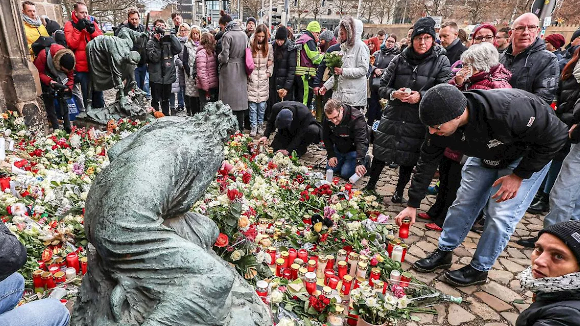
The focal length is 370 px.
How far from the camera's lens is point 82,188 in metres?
3.38

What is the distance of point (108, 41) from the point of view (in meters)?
5.80

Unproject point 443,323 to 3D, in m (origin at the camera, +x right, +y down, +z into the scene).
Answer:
(1.16, 1.22, 2.73)

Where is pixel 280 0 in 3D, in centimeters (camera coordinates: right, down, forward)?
(-103, -1698, 3833)

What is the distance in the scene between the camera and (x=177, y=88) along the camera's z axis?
8.60 meters

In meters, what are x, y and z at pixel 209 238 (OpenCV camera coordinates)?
(-0.38, 0.36, 1.73)

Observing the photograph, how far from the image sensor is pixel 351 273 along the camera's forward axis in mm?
3007

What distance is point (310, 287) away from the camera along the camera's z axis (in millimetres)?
2569

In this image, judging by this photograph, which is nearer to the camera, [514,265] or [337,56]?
[514,265]

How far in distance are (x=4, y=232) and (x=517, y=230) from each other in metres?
4.69

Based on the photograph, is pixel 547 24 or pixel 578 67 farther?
pixel 547 24

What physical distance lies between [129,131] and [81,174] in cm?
173

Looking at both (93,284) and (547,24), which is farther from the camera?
(547,24)

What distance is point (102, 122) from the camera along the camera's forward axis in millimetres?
5659

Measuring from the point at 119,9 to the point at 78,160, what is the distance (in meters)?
16.7

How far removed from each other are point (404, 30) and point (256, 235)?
1184 inches

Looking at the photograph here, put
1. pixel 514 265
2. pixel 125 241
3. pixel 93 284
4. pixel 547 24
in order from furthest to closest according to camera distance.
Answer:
1. pixel 547 24
2. pixel 514 265
3. pixel 93 284
4. pixel 125 241

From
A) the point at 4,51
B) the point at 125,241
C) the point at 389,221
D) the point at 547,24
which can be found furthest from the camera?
the point at 547,24

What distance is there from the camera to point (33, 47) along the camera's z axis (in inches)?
234

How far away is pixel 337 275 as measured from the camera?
118 inches

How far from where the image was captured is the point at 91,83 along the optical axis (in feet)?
20.5

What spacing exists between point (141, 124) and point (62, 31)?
2.81m

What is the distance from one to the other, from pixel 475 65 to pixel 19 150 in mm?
5103
